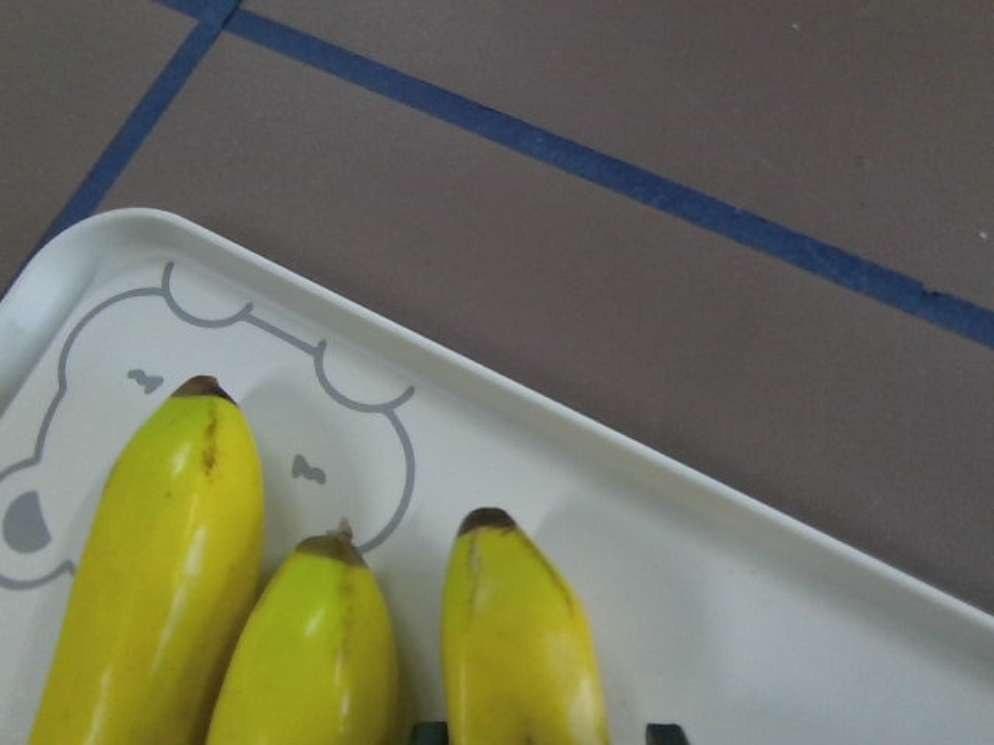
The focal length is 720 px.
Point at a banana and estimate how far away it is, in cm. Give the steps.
Pixel: (519, 660)
Endpoints: (442, 632), (587, 623)
Size in pixels = √((587 - 442)² + (632 - 623)²) = 145 px
Actual size ≈ 2.9 cm
Distance from the camera = focal length × actual size / size in pixels = 720 × 2.9 / 145 = 14.4 cm
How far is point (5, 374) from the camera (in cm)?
20.7
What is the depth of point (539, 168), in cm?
21.2
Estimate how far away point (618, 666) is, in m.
0.172
